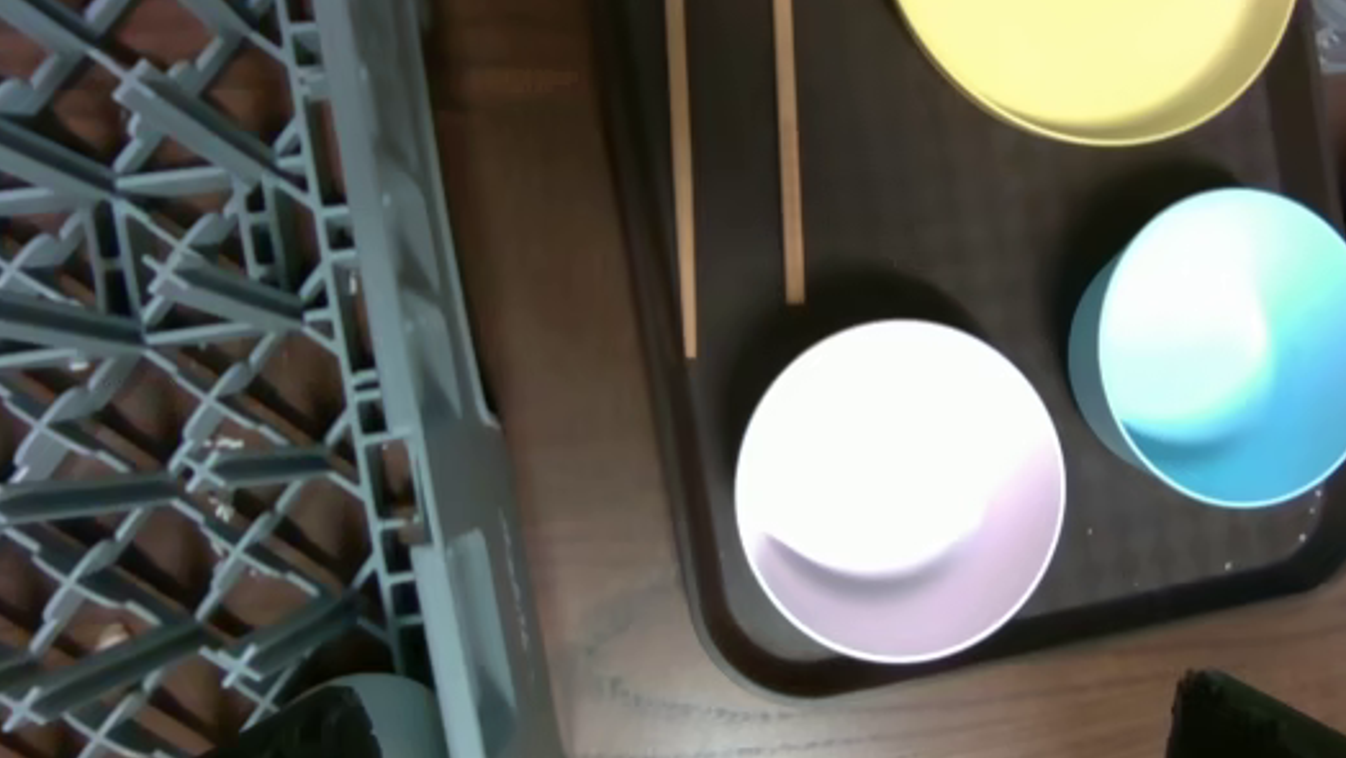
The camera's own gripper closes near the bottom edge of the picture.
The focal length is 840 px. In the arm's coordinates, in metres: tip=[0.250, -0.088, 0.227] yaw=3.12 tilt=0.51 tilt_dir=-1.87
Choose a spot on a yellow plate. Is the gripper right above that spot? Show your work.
Yellow plate: at (1103, 55)
Spot straight below the gripper: (663, 535)
Offset right in the picture ≈ 0.181 m
Offset up in the picture ≈ 0.203 m
Picture right, in the arm's axes = (cos(yaw), sin(yaw)) = (cos(3.12), sin(3.12)) = (-1.000, 0.022)
Picture up, in the arm's axes = (-sin(yaw), cos(yaw)) = (-0.022, -1.000)
Move = offset right × picture right + offset up × picture up = 0.181 × (-1.000, 0.022) + 0.203 × (-0.022, -1.000) = (-0.185, -0.199) m
Target = tip + move = (0.250, -0.088) + (-0.185, -0.199) = (0.065, -0.287) m
Length of the move = √((-0.185)² + (-0.199)²) = 0.272 m
Lined up (within 0.02 m)? 0.272 ≥ 0.02, so no
